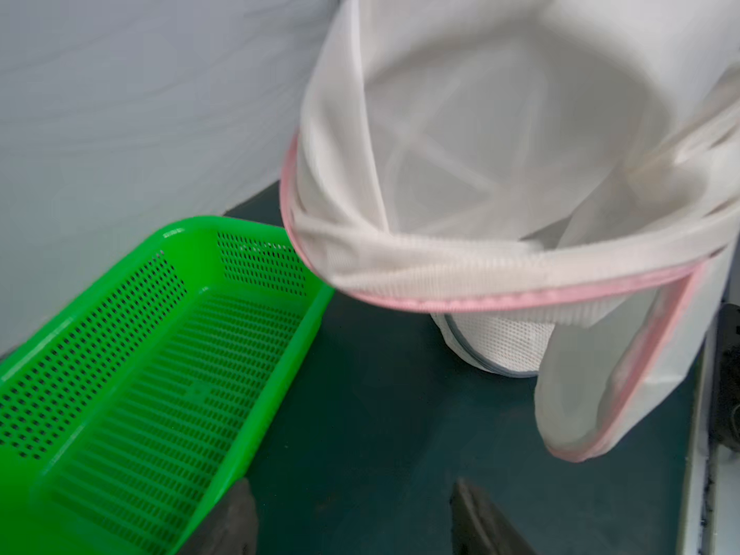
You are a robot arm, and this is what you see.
How far is the green basket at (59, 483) from me, looking through this camera?
=> 34.2 centimetres.
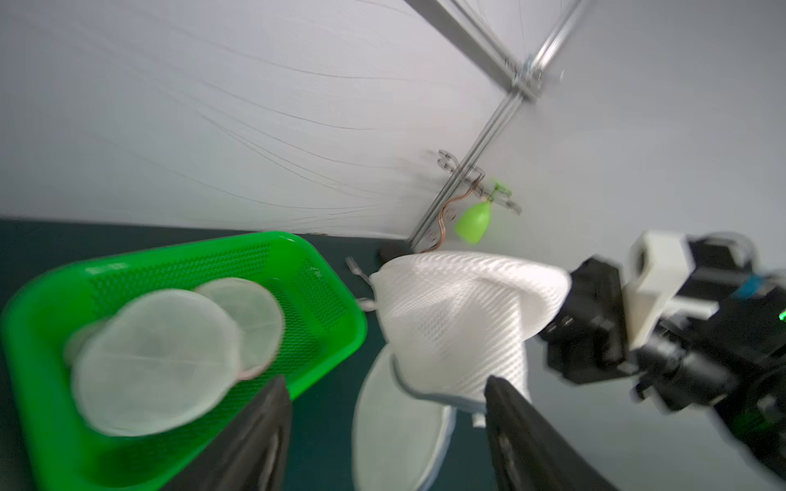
How far is the green basket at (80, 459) from me, looking through this camera?
=> 27.1 centimetres.
